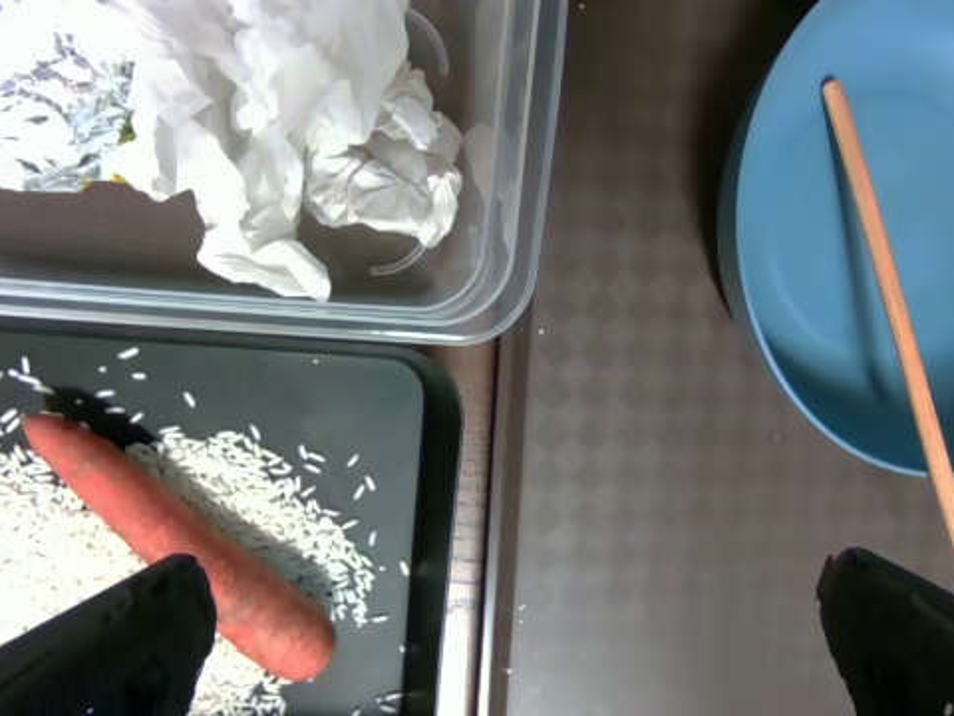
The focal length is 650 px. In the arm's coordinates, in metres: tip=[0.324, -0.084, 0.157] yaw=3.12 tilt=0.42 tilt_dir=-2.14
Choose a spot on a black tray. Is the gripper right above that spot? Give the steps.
Black tray: pixel (344, 398)
Spot straight below the gripper: (415, 404)
Offset right in the image ≈ -0.026 m
Offset up in the image ≈ 0.002 m
Image right, in the arm's axes = (cos(yaw), sin(yaw)) = (cos(3.12), sin(3.12)) = (-1.000, 0.022)
Image up, in the arm's axes = (-sin(yaw), cos(yaw)) = (-0.022, -1.000)
Move = offset right × image right + offset up × image up = -0.026 × (-1.000, 0.022) + 0.002 × (-0.022, -1.000) = (0.026, -0.003) m
New position = tip + move = (0.324, -0.084) + (0.026, -0.003) = (0.350, -0.087) m
Distance to move = √(0.026² + (-0.003)²) = 0.026 m
Lined up (within 0.02 m)? 0.026 ≥ 0.02, so no
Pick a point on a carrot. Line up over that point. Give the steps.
Carrot: pixel (275, 625)
Spot straight below the gripper: (415, 404)
Offset right in the image ≈ -0.051 m
Offset up in the image ≈ -0.073 m
Image right, in the arm's axes = (cos(yaw), sin(yaw)) = (cos(3.12), sin(3.12)) = (-1.000, 0.022)
Image up, in the arm's axes = (-sin(yaw), cos(yaw)) = (-0.022, -1.000)
Move = offset right × image right + offset up × image up = -0.051 × (-1.000, 0.022) + (-0.073) × (-0.022, -1.000) = (0.053, 0.072) m
New position = tip + move = (0.324, -0.084) + (0.053, 0.072) = (0.377, -0.012) m
Distance to move = √(0.053² + 0.072²) = 0.089 m
Lined up before moving (within 0.02 m)? 0.089 ≥ 0.02, so no
